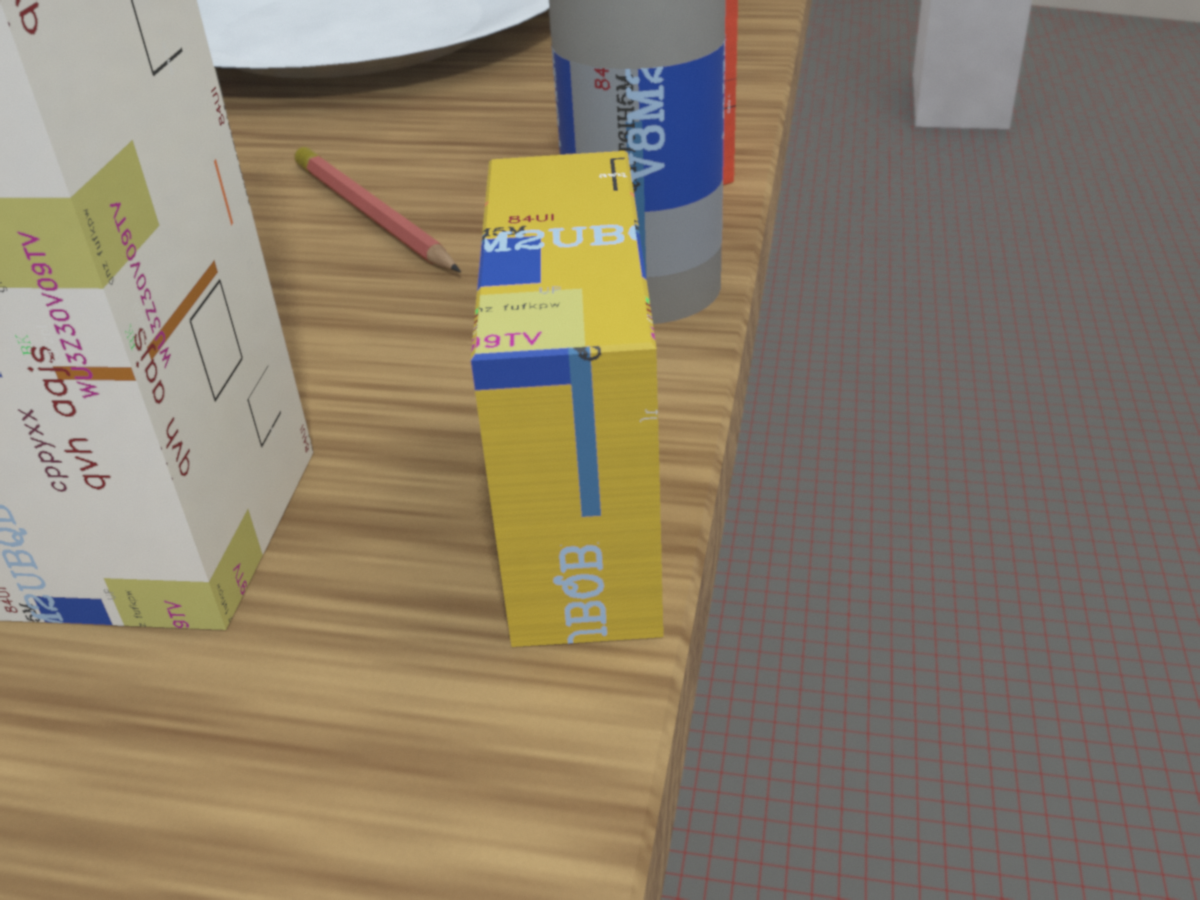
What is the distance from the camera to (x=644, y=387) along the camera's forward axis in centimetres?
18.9

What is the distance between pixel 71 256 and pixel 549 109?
0.299 m

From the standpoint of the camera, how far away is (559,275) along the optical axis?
0.204 metres

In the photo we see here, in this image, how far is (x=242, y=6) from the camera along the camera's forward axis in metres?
0.569

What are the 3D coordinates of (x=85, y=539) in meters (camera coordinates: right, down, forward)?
(-0.100, 0.017, 0.221)

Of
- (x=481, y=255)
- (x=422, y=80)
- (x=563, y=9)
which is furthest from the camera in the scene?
(x=422, y=80)

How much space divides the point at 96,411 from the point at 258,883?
0.281 ft

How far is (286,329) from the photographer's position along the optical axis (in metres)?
0.329

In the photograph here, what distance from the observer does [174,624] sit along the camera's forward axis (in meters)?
0.234

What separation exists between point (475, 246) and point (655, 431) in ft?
0.612

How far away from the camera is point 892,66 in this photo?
2.385m

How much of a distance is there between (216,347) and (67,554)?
50mm

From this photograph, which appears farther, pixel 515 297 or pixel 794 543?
pixel 794 543

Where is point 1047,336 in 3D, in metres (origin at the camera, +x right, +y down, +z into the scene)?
(0.605, -0.153, 1.542)

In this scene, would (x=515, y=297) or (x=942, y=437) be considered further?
(x=942, y=437)

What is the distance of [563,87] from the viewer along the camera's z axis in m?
0.291

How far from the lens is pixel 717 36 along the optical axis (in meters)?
0.283

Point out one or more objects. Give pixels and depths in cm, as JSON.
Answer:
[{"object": "pencil", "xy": [375, 209], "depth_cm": 37.5}]
